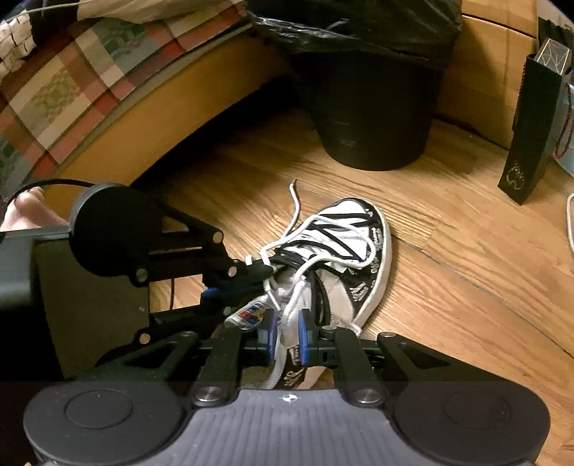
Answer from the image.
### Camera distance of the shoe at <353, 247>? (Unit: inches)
About 10.4 in.

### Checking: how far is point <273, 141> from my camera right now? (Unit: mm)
About 511 mm.

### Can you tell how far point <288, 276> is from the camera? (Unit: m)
About 0.230 m.

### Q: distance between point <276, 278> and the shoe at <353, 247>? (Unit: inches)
About 3.6 in.

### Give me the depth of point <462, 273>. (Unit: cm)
About 27.3 cm.

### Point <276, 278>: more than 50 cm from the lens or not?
No.

